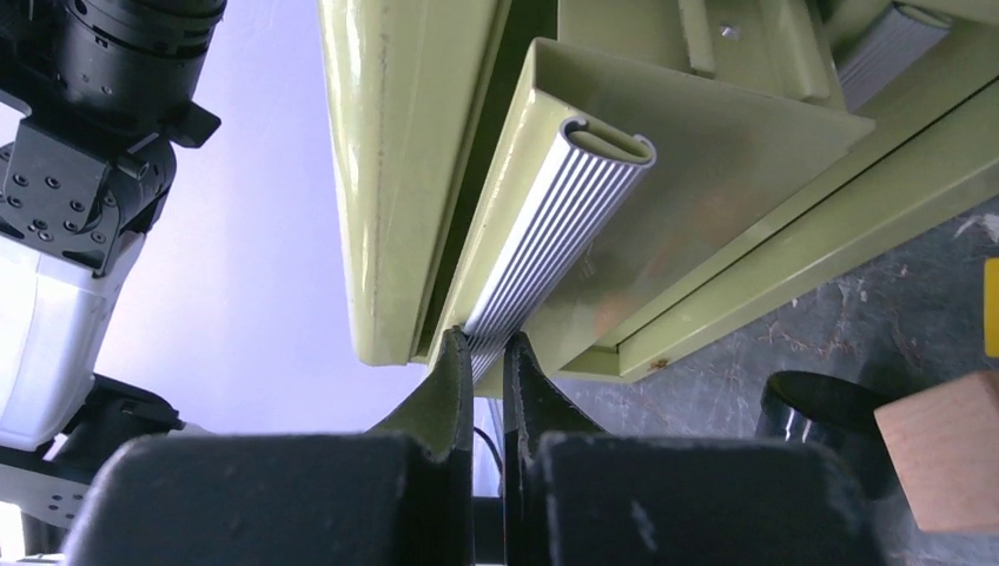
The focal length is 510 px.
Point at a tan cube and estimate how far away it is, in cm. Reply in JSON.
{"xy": [938, 425], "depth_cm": 11.8}
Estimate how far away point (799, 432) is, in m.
0.149
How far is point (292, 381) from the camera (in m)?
0.748
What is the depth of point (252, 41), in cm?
60.2
